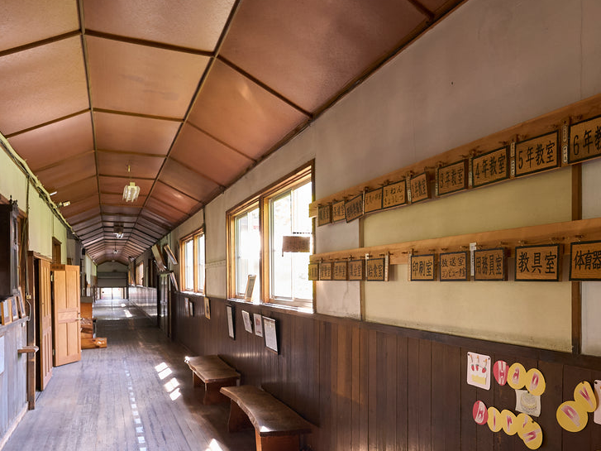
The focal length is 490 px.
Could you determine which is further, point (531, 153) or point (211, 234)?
point (211, 234)

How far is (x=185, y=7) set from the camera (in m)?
2.91

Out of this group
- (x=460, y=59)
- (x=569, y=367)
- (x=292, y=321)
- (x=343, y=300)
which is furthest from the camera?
(x=292, y=321)

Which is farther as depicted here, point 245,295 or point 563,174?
point 245,295

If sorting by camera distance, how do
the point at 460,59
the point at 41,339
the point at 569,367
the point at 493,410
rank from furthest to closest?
the point at 41,339
the point at 460,59
the point at 493,410
the point at 569,367

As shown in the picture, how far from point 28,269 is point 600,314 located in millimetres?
6752

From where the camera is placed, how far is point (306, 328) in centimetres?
399

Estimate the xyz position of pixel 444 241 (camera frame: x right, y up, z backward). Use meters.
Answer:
(0.69, -0.08, -2.25)

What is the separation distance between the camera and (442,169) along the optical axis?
2.30m

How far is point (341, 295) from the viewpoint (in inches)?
135

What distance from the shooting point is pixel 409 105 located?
2690 millimetres

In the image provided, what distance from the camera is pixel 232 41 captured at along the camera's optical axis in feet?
10.7

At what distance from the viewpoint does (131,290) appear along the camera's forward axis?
33.2 meters

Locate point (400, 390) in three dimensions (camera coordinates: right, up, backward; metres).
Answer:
(0.57, -0.92, -2.63)

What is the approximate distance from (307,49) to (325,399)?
2454 mm

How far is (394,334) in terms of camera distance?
2701 millimetres

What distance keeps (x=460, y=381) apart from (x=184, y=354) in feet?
28.2

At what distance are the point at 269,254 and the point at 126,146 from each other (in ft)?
7.04

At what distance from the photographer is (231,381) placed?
6.15 meters

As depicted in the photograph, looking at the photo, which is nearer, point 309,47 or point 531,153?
point 531,153

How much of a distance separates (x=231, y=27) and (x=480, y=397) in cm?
253

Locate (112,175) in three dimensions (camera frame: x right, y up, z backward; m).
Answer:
(-2.67, 0.70, -7.35)

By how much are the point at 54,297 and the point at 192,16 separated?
692cm
